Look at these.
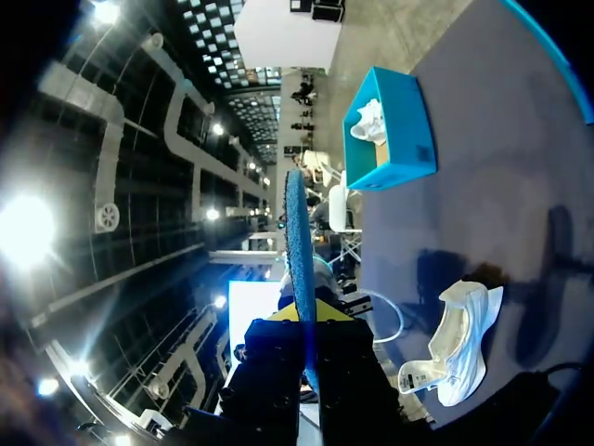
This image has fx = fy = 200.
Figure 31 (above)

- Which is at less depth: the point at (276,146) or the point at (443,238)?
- the point at (443,238)
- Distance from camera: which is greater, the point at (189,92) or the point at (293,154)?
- the point at (293,154)
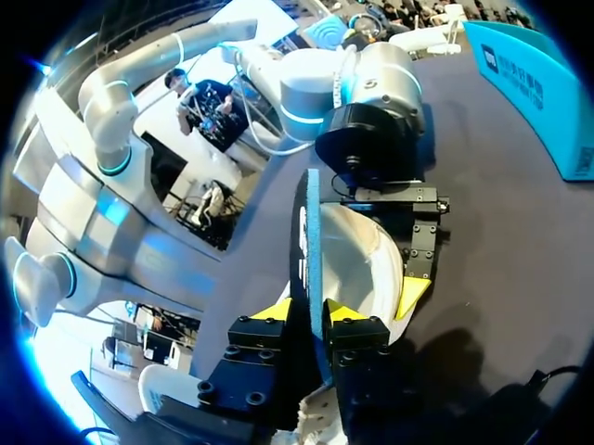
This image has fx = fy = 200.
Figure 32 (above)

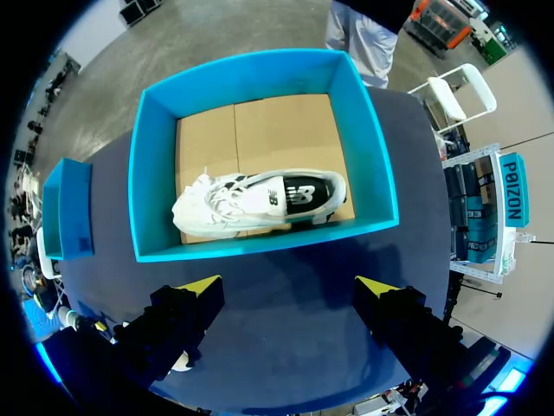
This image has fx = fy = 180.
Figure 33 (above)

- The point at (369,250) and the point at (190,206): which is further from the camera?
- the point at (369,250)
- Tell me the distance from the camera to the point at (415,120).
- around 0.36 metres
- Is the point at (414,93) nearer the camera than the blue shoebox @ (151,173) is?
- no
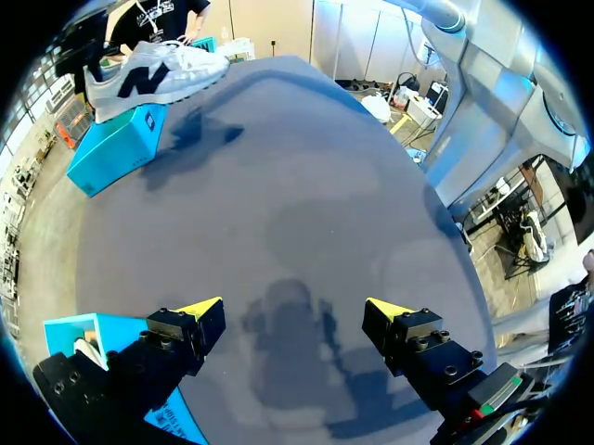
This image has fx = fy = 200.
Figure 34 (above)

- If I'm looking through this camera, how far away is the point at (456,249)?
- around 0.32 metres
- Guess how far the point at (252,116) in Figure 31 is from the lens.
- around 6.57 metres
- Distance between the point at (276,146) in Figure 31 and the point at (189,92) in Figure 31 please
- around 3.92 metres
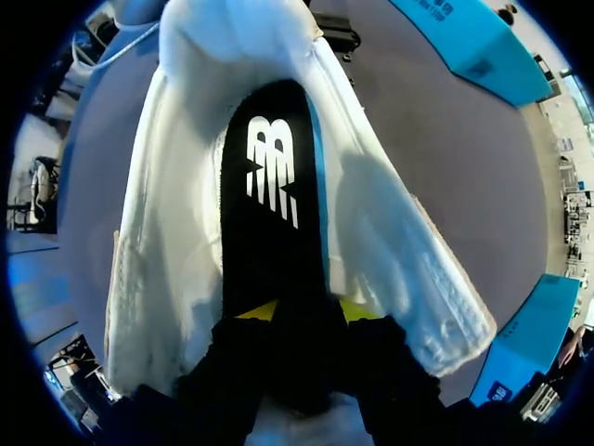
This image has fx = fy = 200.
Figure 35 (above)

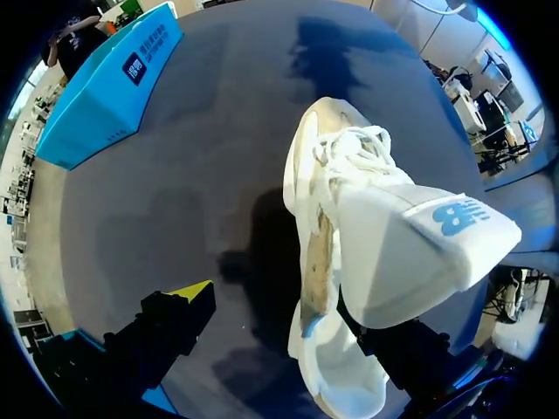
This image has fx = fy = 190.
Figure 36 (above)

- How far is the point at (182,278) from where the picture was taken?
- around 0.19 metres
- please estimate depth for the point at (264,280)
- around 0.18 metres
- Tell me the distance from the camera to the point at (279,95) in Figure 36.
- around 0.22 metres
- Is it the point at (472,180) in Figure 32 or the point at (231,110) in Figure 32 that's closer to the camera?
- the point at (472,180) in Figure 32
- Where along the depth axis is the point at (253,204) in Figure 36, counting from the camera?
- around 0.20 metres
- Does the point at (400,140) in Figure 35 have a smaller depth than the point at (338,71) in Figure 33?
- yes
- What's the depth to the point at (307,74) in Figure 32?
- around 0.20 metres
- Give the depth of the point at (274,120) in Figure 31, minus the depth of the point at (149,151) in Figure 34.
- 6.38 metres
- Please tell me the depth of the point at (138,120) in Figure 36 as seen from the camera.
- around 0.21 metres
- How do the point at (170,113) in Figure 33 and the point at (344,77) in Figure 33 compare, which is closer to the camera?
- the point at (344,77) in Figure 33
